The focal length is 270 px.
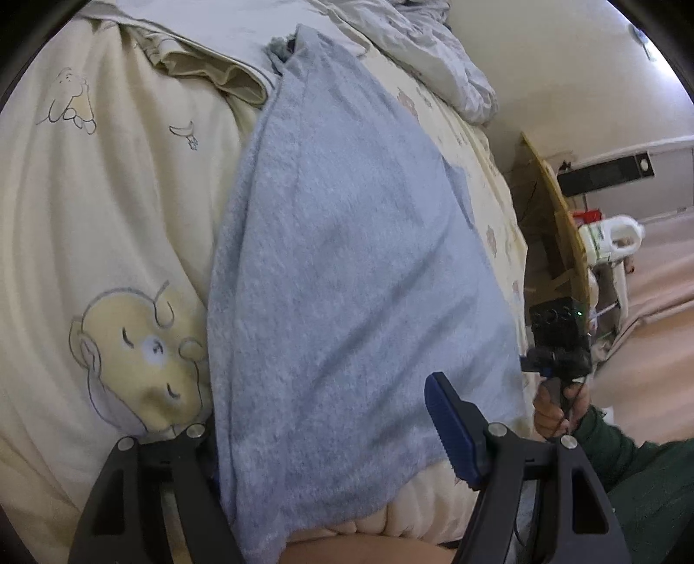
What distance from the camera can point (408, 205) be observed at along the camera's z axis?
205 mm

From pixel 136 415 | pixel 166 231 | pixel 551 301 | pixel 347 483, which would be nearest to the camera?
pixel 136 415

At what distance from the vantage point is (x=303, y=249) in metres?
0.122

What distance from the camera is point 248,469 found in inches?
2.90

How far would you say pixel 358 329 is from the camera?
0.460 ft

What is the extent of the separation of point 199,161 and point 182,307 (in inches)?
2.88

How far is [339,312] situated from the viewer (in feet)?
0.436

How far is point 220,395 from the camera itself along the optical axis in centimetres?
8.2

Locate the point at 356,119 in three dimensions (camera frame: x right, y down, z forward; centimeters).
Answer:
(0.8, -15.6, 19.1)

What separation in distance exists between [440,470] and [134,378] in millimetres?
236

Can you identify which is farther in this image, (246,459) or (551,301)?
(551,301)

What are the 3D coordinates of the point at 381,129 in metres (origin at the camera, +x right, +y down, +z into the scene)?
(0.033, -0.166, 0.217)

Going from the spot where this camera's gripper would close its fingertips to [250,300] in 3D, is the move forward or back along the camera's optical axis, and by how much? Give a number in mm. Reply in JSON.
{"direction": "back", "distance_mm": 34}

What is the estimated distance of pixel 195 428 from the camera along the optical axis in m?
0.077

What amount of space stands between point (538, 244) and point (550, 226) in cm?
14.1

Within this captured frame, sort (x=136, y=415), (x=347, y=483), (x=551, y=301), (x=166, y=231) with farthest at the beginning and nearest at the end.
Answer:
(x=551, y=301) > (x=347, y=483) > (x=166, y=231) > (x=136, y=415)

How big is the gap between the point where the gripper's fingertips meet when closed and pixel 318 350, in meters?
0.022

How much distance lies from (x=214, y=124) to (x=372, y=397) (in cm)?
17.6

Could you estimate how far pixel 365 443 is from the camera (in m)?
0.130

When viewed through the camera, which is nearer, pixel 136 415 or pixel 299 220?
pixel 136 415

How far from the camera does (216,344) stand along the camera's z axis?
0.292 ft

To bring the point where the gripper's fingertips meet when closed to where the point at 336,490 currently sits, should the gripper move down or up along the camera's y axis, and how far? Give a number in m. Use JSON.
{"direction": "down", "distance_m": 0.058}

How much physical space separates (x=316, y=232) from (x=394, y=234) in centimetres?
7.0

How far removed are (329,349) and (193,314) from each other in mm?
63

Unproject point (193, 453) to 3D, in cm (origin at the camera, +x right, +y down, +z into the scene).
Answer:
(-4.8, 4.7, 6.5)

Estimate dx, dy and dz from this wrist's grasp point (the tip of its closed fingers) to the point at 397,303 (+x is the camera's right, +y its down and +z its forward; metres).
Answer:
(0.032, -0.034, 0.039)
